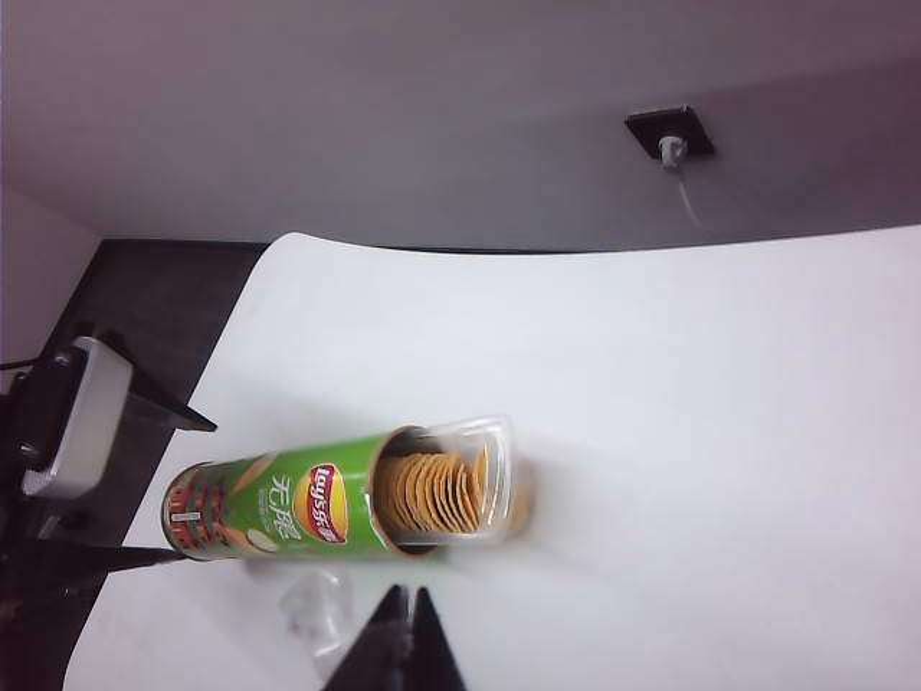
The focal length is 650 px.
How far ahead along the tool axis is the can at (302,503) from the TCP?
About 18.8 cm

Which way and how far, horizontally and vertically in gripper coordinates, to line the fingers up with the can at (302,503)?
Left by 8.3 cm / down by 17.2 cm

